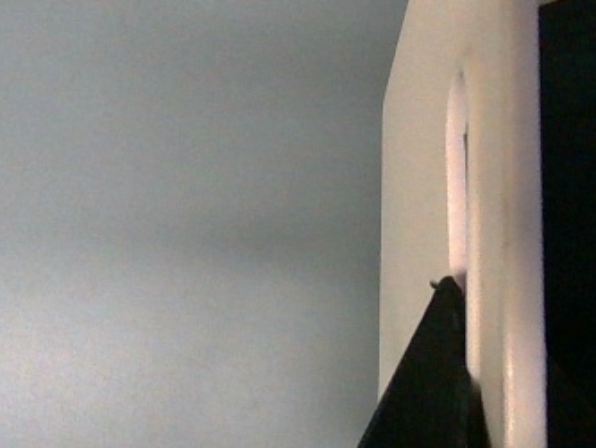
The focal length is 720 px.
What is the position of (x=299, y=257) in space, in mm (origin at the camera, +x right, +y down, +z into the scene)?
(1, 13, 282)

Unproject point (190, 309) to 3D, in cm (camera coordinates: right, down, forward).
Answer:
(-4.0, 3.2, 28.3)

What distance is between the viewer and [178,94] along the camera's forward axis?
0.960ft

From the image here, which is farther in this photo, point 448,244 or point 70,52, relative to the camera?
point 70,52

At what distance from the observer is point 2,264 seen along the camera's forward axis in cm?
29.0

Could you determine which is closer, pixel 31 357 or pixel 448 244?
pixel 448 244

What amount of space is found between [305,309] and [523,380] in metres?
0.21

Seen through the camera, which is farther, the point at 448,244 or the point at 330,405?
the point at 330,405

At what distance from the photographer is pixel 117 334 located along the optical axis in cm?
28.4

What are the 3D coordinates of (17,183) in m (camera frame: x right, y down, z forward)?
(-0.109, -0.016, 0.293)

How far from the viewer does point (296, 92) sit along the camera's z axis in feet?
0.95

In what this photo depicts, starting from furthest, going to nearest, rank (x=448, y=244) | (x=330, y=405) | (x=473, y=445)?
1. (x=330, y=405)
2. (x=448, y=244)
3. (x=473, y=445)

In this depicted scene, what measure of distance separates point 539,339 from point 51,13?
28.1cm

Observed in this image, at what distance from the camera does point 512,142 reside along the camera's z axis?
6.6 centimetres

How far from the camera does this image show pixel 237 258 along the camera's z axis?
0.931 feet

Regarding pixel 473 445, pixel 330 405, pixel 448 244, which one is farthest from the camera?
pixel 330 405

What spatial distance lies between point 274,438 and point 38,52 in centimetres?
17.9

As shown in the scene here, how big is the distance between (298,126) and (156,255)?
7.4cm

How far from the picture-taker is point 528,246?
6.7 cm

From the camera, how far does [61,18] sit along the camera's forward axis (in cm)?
29.9

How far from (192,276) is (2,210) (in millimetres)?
78

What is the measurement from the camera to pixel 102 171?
0.29 metres
